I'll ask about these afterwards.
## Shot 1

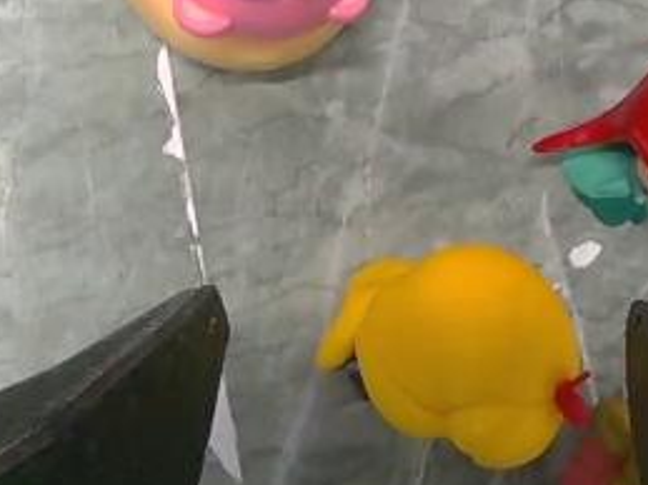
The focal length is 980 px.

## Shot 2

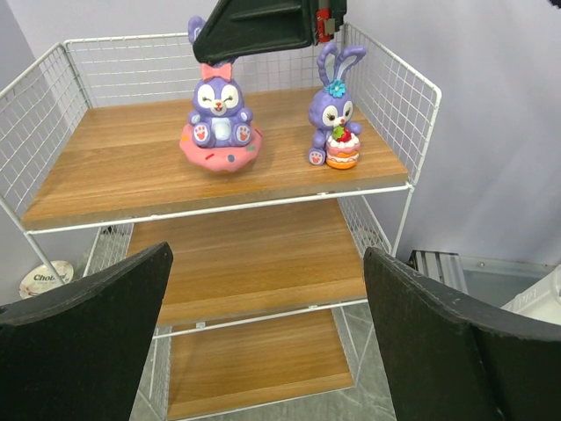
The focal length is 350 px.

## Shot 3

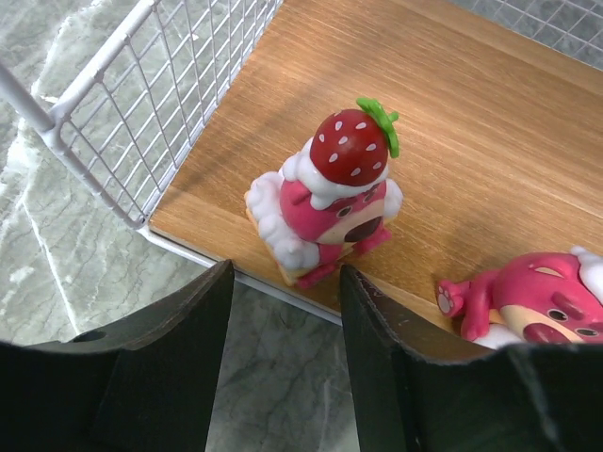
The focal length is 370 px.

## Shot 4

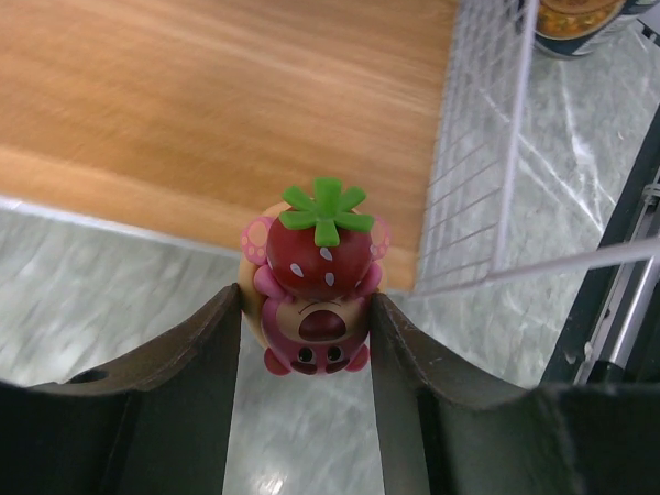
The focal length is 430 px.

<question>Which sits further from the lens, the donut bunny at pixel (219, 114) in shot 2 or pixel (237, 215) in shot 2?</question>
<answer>pixel (237, 215) in shot 2</answer>
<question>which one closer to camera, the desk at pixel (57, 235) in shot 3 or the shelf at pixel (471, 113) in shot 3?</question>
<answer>desk</answer>
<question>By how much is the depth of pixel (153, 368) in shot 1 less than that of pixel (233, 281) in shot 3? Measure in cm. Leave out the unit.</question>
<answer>3</answer>
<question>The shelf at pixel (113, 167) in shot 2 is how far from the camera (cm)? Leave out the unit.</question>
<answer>29</answer>
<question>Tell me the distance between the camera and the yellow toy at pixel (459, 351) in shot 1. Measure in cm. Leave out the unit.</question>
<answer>16</answer>
